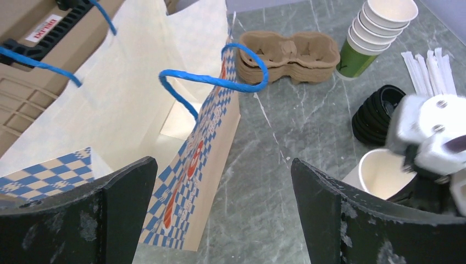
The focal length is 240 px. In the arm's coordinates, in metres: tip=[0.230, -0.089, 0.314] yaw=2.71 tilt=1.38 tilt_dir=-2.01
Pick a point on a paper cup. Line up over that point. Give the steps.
Paper cup: at (379, 173)
Spot straight below the gripper: (221, 225)
Error right in the picture ≈ 0.229 m
Error up in the picture ≈ 0.059 m
Picture right, in the arm's axes = (cos(yaw), sin(yaw)) = (cos(2.71), sin(2.71)) = (-0.908, 0.418)
Picture up, in the arm's axes = (-sin(yaw), cos(yaw)) = (-0.418, -0.908)
Move = error right · picture right + error up · picture up = 0.229 · (-0.908, 0.418) + 0.059 · (-0.418, -0.908) = (-0.233, 0.042) m
Goal = tip + move = (0.230, -0.089) + (-0.233, 0.042) = (-0.003, -0.047) m
Distance to move = √((-0.233)² + 0.042²) = 0.237 m
Already lined up (within 0.02 m)? 0.237 ≥ 0.02, so no
